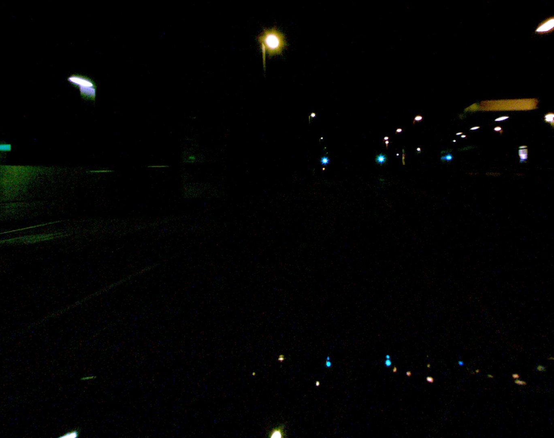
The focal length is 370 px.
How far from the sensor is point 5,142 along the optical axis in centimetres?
2637

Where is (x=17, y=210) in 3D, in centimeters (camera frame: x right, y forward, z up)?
(-712, 1262, 43)

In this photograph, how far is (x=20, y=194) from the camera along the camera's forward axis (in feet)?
41.4

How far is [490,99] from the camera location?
39.1 ft

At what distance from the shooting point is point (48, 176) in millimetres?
13075

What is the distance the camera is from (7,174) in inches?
484

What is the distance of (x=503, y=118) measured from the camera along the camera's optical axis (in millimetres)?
13072

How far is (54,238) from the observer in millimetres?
9946

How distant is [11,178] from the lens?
12420mm

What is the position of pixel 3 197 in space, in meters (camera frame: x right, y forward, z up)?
(-7.33, 12.36, 0.79)

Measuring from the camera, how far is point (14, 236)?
10.6m
